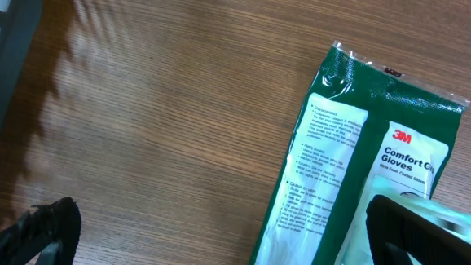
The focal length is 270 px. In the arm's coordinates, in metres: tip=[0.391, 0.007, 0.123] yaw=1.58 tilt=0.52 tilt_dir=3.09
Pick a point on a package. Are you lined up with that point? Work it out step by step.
Package: at (376, 127)
Going straight down, the gripper lands at: (222, 167)
Gap right in the picture ≈ 0.129 m
Gap up in the picture ≈ 0.036 m
Picture right, in the arm's axes = (cos(yaw), sin(yaw)) = (cos(1.58), sin(1.58)) = (-0.009, 1.000)
Picture up, in the arm's axes = (-sin(yaw), cos(yaw)) = (-1.000, -0.009)
Move = gap right × picture right + gap up × picture up = 0.129 × (-0.009, 1.000) + 0.036 × (-1.000, -0.009) = (-0.037, 0.129) m
Goal = tip + move = (0.391, 0.007) + (-0.037, 0.129) = (0.354, 0.136) m
Length of the move = √((-0.037)² + 0.129²) = 0.134 m
Lined up (within 0.02 m)? 0.134 ≥ 0.02, so no
